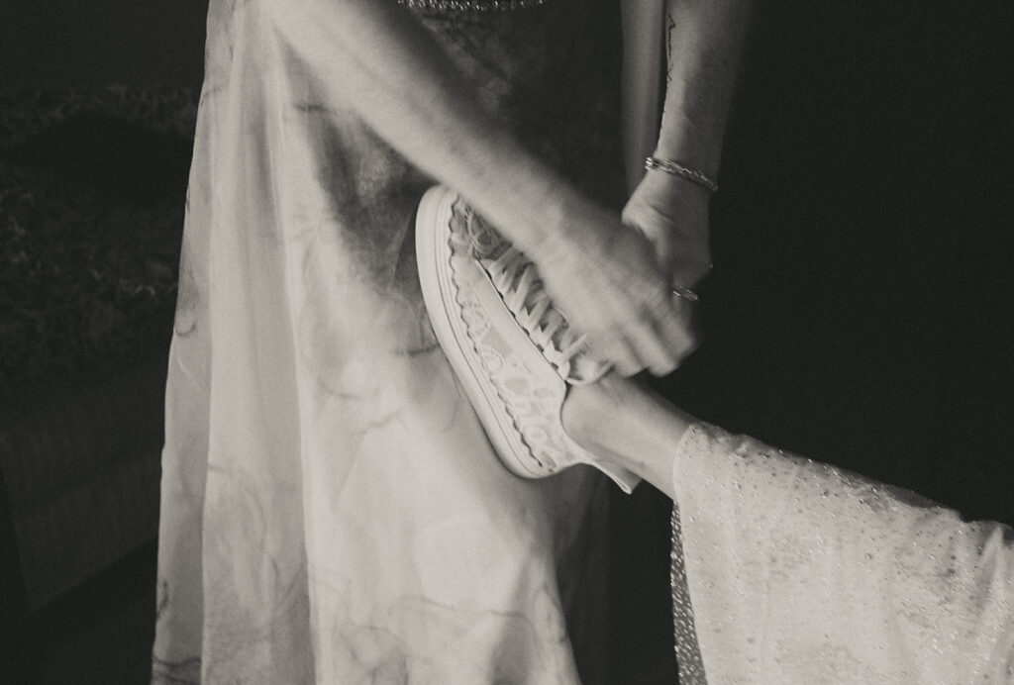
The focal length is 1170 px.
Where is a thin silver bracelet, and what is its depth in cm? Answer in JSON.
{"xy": [680, 171], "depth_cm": 88.9}
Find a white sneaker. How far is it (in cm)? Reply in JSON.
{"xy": [504, 338], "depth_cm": 85.1}
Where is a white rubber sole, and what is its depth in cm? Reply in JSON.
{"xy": [461, 341], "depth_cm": 88.1}
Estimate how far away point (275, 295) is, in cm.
96.6
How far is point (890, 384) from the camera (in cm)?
97.5
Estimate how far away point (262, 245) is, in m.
0.94
